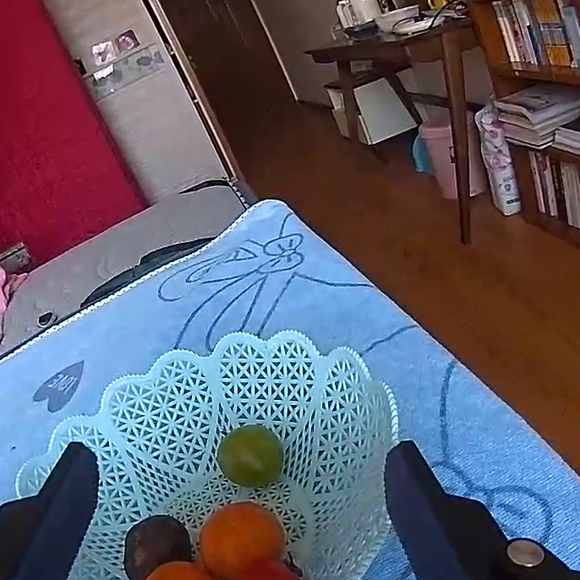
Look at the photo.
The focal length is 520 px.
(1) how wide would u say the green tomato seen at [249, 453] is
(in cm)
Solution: 3.5 centimeters
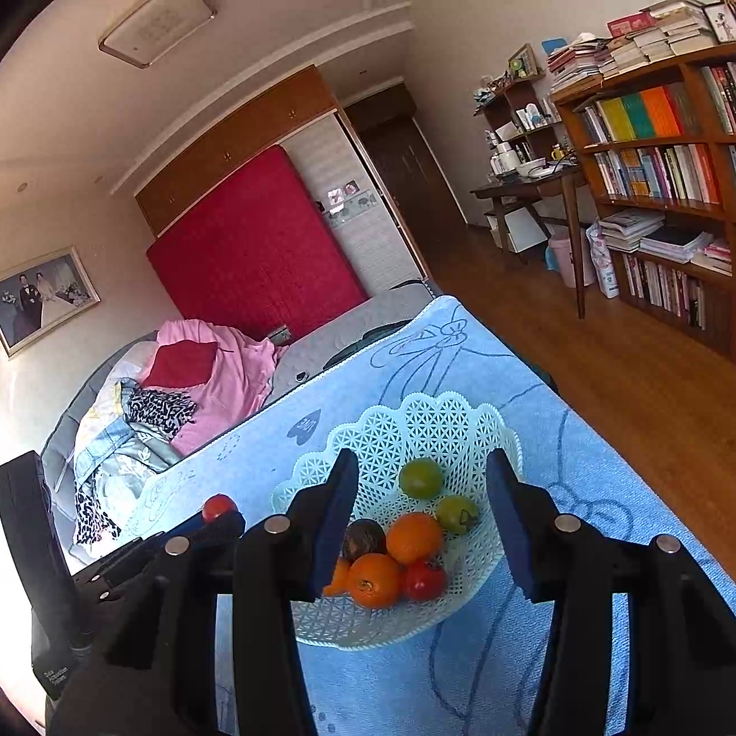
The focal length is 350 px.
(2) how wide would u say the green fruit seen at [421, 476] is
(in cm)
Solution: 3.5 centimeters
